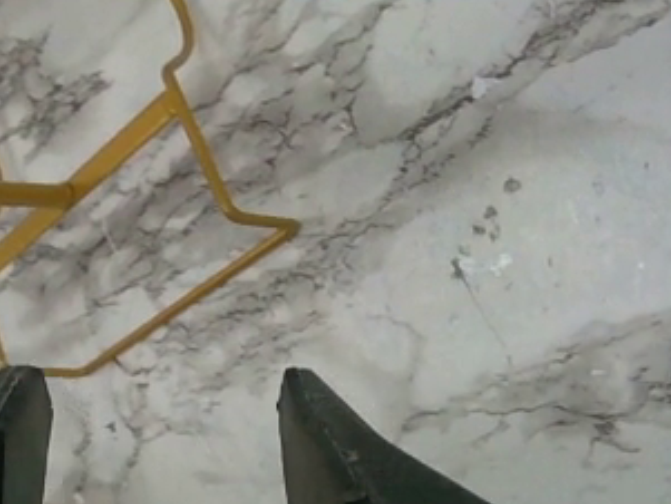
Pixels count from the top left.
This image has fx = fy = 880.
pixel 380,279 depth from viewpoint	343 mm
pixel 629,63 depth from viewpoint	299 mm
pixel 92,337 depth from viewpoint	424 mm
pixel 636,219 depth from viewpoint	297 mm
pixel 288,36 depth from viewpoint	366 mm
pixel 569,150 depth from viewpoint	308 mm
